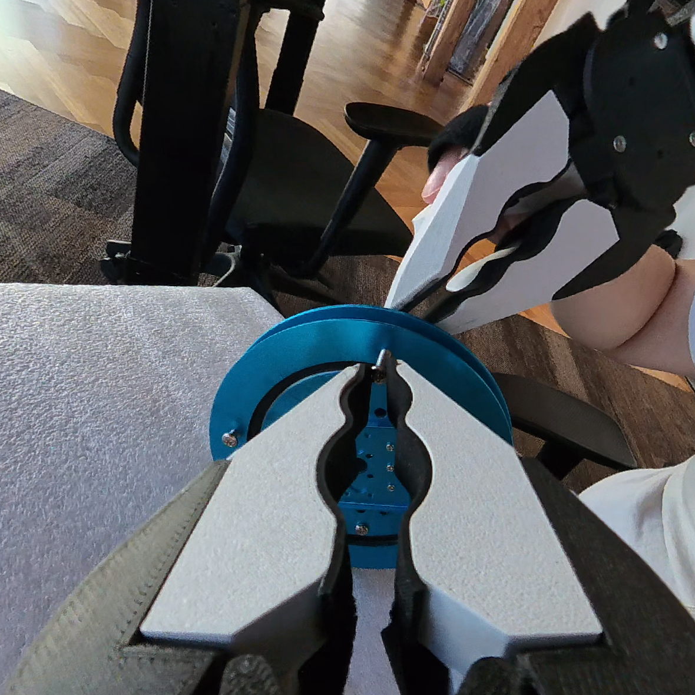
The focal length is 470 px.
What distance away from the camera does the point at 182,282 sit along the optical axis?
0.656 meters

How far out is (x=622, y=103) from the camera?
0.190 metres

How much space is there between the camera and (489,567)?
0.068 metres

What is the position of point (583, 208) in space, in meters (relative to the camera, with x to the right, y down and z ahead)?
(0.094, -0.053, 0.190)

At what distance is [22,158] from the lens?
1.589m

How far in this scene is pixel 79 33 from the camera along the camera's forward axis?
2.469 m

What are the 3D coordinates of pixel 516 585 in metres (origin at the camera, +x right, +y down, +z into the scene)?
(0.025, 0.036, 0.065)

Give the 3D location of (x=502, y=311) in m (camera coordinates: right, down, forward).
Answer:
(0.061, -0.012, 0.183)

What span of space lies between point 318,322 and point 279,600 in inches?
4.27

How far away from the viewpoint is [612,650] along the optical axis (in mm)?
55

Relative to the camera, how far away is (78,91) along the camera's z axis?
6.717 feet

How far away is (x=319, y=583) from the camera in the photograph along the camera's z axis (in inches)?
2.64

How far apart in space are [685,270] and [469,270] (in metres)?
0.266

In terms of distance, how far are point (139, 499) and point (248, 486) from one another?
14.1cm

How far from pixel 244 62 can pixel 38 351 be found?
599mm

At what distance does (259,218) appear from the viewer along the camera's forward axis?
958mm
